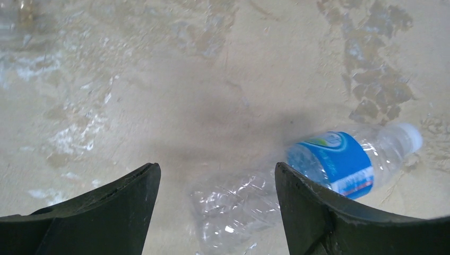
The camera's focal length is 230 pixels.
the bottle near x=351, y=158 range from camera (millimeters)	176
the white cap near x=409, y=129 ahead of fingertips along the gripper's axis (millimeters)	95
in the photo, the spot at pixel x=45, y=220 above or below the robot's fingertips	below
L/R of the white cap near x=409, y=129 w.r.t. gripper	right
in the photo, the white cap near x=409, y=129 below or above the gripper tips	above
